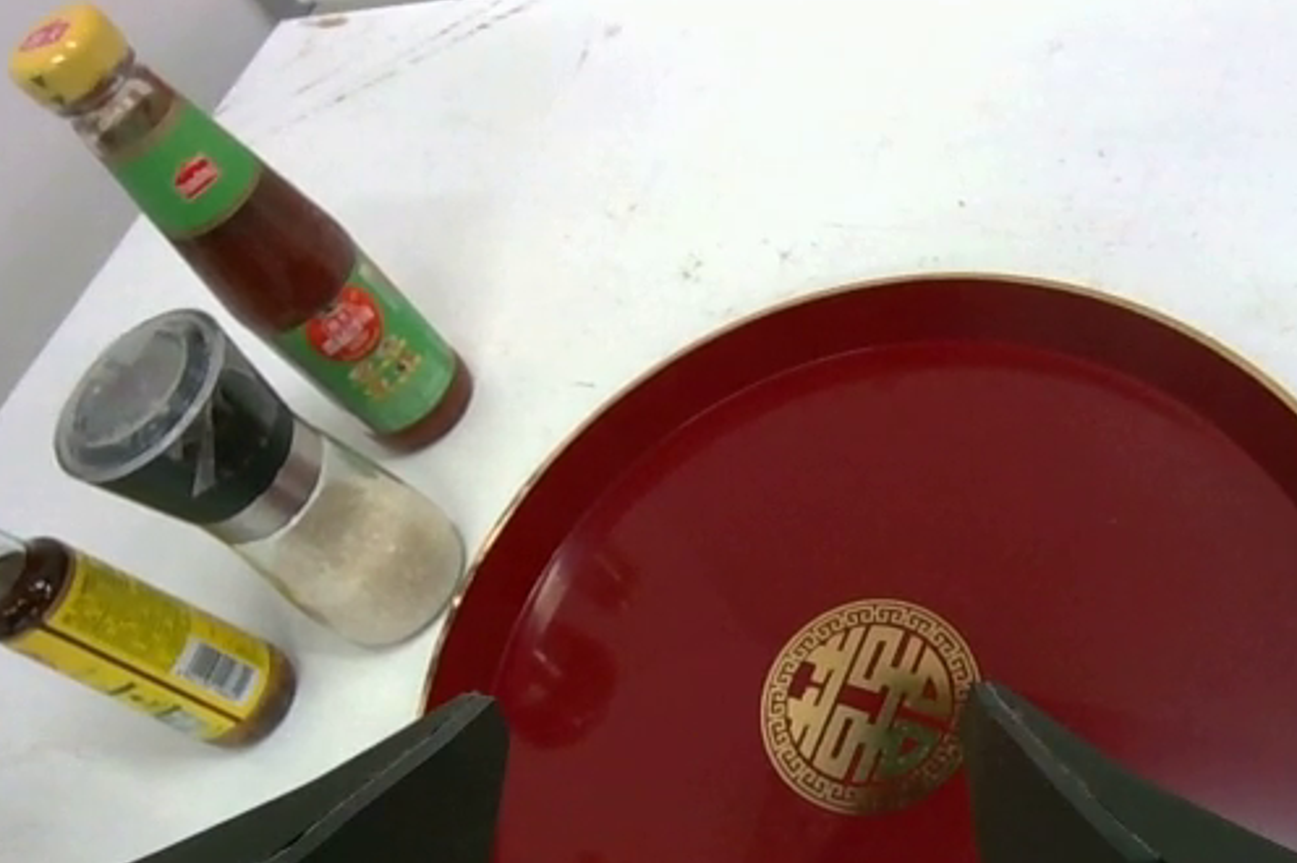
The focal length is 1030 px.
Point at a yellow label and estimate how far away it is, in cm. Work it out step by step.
Pixel: (129, 642)
Endpoints: (56, 605), (258, 703)
Span in the image = √((258 - 56)² + (703 - 605)²) = 225 px
Physical span ≈ 8.2 cm
Distance from the camera = focal length · physical span / span in the image = 1030 · 8.2 / 225 = 37.5 cm
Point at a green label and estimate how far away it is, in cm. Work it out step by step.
Pixel: (370, 346)
Endpoints: (325, 307), (431, 412)
Span in the image = √((431 - 325)² + (412 - 307)²) = 149 px
Physical span ≈ 6.2 cm
Distance from the camera = focal length · physical span / span in the image = 1030 · 6.2 / 149 = 42.9 cm
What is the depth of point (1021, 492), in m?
0.34
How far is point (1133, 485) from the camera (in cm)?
32.5
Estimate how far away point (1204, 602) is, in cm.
30.0
